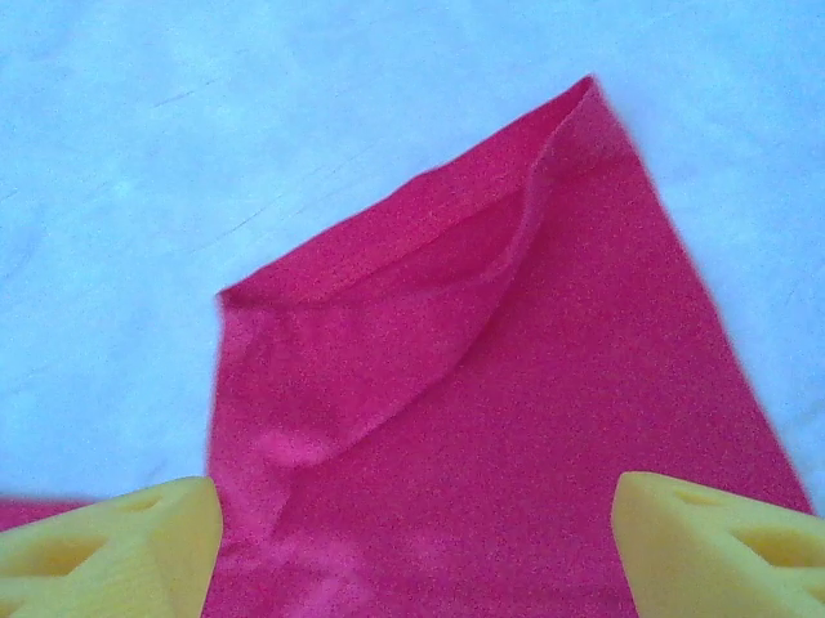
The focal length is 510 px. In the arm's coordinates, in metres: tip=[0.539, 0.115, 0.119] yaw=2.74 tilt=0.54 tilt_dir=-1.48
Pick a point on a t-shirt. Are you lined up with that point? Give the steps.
T-shirt: at (543, 386)
Spot straight below the gripper: (486, 408)
Gap right in the picture ≈ 0.021 m
Gap up in the picture ≈ 0.009 m
Picture right, in the arm's axes = (cos(yaw), sin(yaw)) = (cos(2.74), sin(2.74)) = (-0.920, 0.391)
Picture up, in the arm's axes = (-sin(yaw), cos(yaw)) = (-0.391, -0.920)
Move = gap right × picture right + gap up × picture up = 0.021 × (-0.920, 0.391) + 0.009 × (-0.391, -0.920) = (-0.023, 0.000) m
New position = tip + move = (0.539, 0.115) + (-0.023, 0.000) = (0.516, 0.115) m
Length of the move = √((-0.023)² + 0.000²) = 0.023 m
Lined up (within 0.02 m)? 0.023 ≥ 0.02, so no
